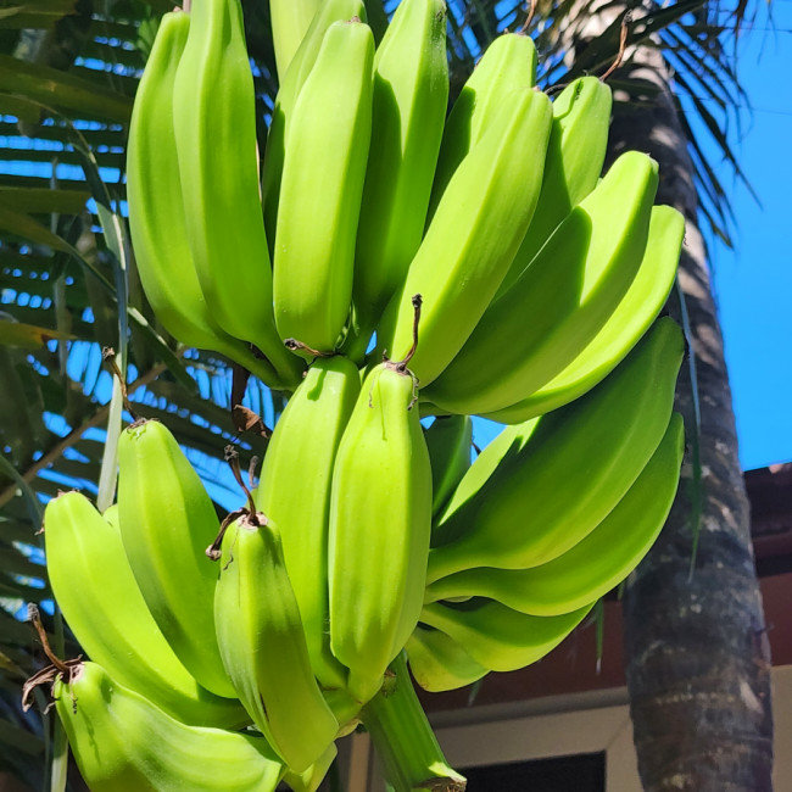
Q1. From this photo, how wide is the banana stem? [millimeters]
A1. 28 millimetres

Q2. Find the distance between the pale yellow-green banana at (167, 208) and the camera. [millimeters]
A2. 795 millimetres

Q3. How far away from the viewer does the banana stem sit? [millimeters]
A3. 727 millimetres

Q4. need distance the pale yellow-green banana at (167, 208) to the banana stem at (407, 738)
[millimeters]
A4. 294 millimetres

